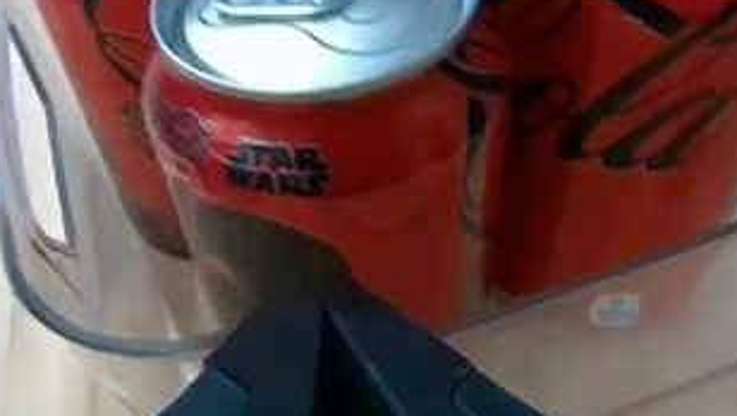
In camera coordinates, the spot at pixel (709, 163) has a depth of 17.2 cm.
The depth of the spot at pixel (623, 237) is 18.6 cm.
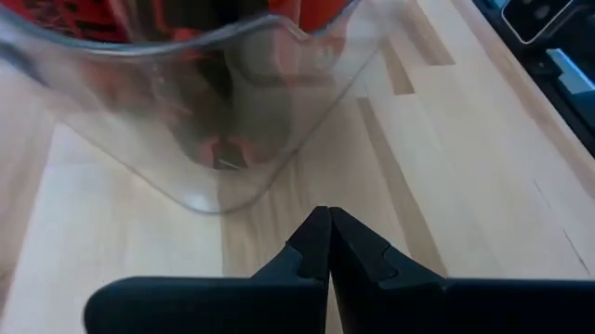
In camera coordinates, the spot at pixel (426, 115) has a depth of 20.0 cm.
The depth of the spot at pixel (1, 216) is 14.1 cm.
